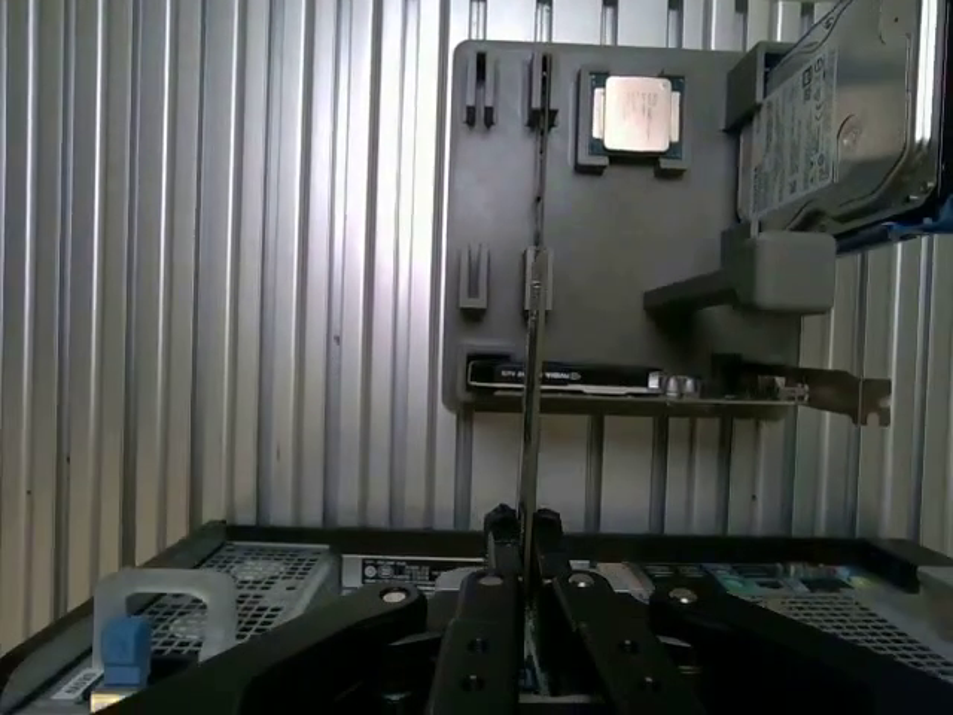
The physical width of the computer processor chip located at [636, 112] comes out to 3.9 cm.
